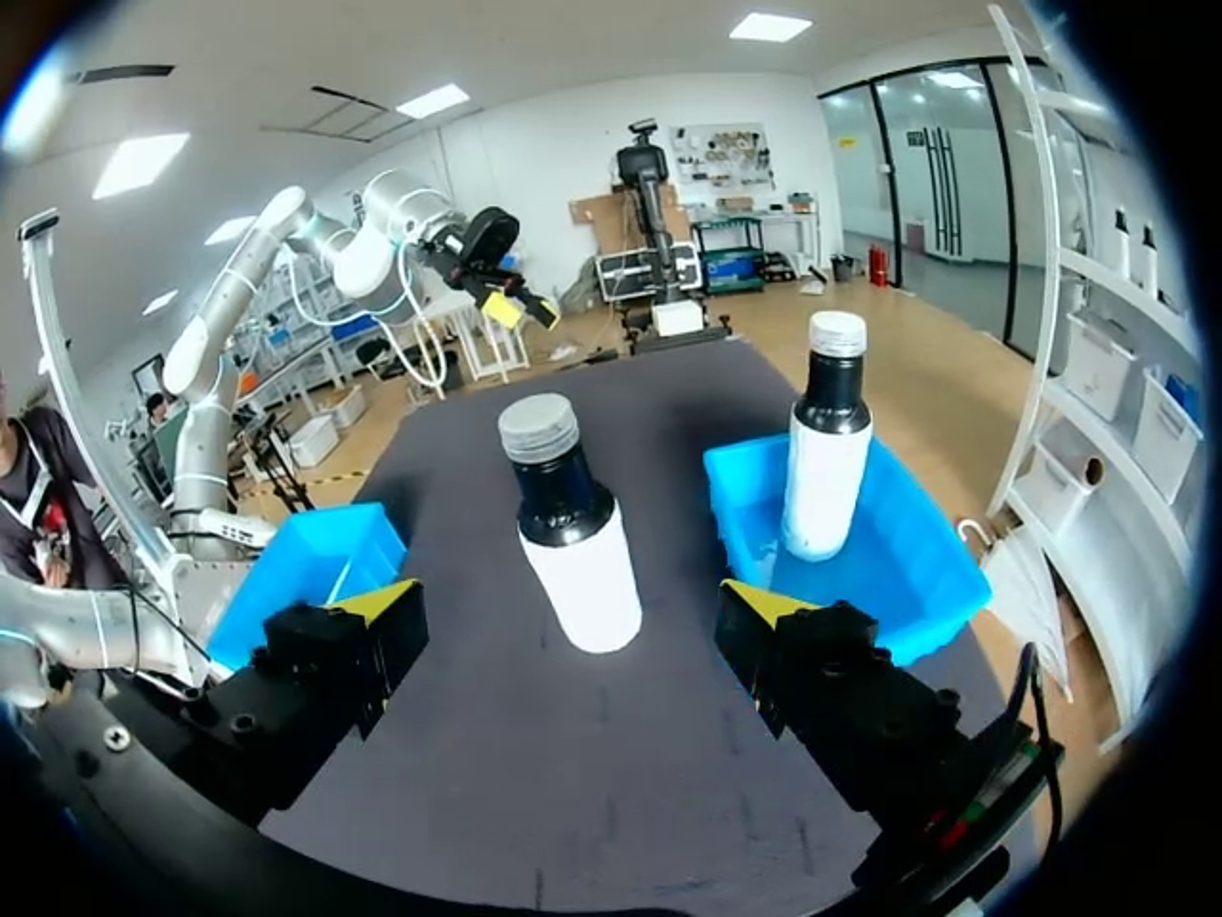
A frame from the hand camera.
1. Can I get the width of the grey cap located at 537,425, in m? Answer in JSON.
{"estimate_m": 0.038}
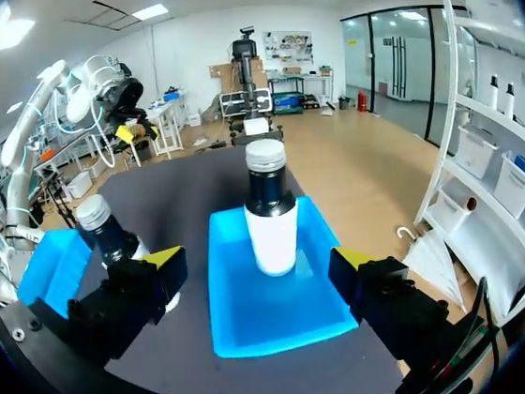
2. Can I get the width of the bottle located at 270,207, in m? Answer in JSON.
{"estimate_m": 0.058}
